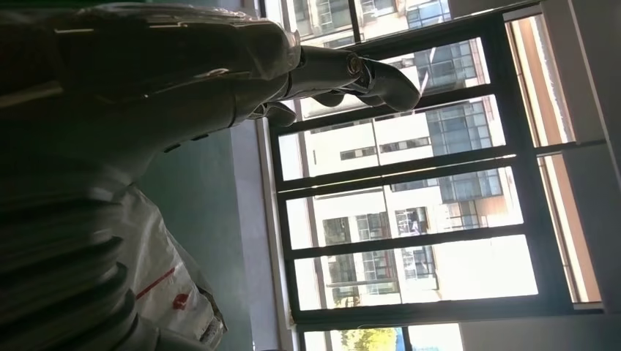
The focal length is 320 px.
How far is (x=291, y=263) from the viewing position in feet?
9.796

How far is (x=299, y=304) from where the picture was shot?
293.7 centimetres

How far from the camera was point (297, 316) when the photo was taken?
2931mm
